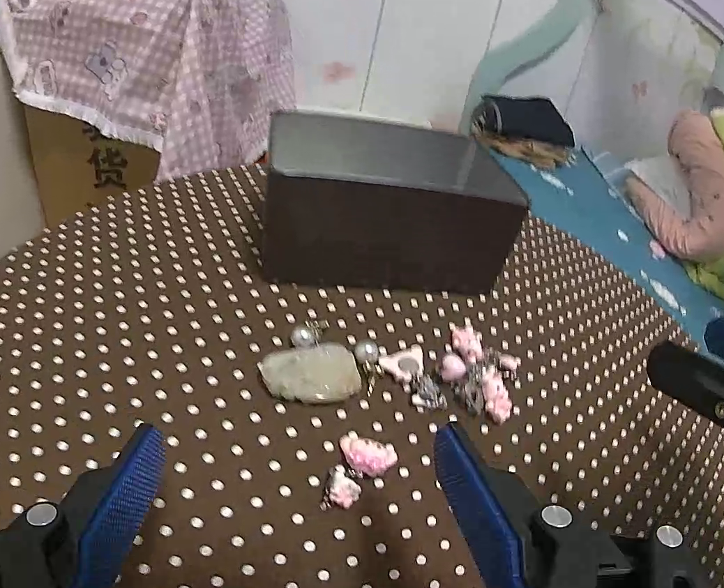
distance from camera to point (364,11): 1252 millimeters
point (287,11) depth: 1155 millimeters
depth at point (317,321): 219 millimeters
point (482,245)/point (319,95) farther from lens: Point (319,95)
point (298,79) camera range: 1402 millimeters
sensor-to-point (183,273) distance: 226 millimeters
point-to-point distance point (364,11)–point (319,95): 358 millimeters
